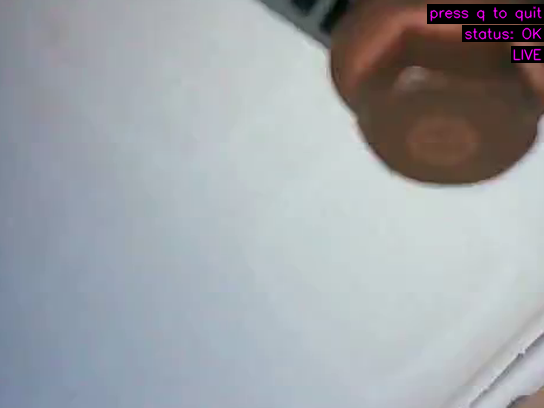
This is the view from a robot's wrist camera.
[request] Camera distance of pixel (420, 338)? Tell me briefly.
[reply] The camera is separated from pixel (420, 338) by 11 in.
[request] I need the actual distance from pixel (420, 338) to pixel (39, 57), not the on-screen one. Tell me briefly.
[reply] The 3D distance between pixel (420, 338) and pixel (39, 57) comes to 10 in.
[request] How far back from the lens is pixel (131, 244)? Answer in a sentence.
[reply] In this image, the depth of pixel (131, 244) is roughly 12 in.
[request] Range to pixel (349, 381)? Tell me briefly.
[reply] The range from the camera to pixel (349, 381) is 11 in.
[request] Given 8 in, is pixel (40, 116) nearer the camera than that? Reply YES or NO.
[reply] NO.
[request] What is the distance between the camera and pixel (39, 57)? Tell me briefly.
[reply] The scene depth at pixel (39, 57) is 12 in.
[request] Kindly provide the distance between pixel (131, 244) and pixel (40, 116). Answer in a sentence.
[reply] A string stretched from pixel (131, 244) to pixel (40, 116) would measure 4 in.
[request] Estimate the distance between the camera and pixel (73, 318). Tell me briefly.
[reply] The distance between the lens and pixel (73, 318) is 13 in.
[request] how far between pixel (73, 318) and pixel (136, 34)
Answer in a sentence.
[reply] The real-world distance between pixel (73, 318) and pixel (136, 34) is approximately 7 in.
